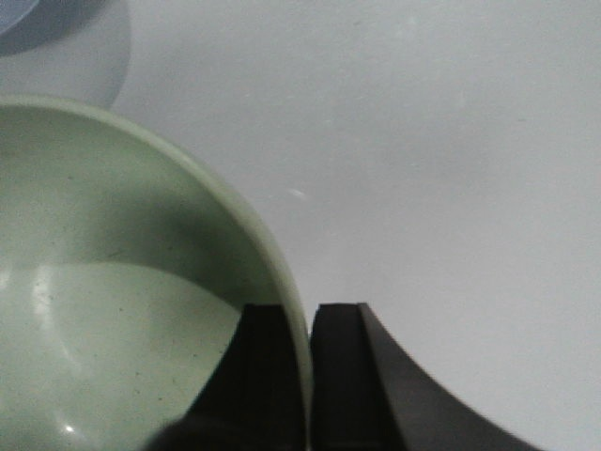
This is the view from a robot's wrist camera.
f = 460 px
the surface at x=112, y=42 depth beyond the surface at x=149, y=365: 10.1 cm
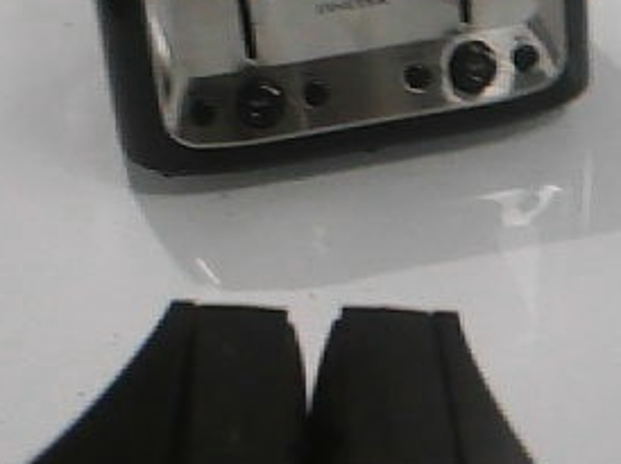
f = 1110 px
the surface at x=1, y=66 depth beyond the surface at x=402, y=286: 24.4 cm
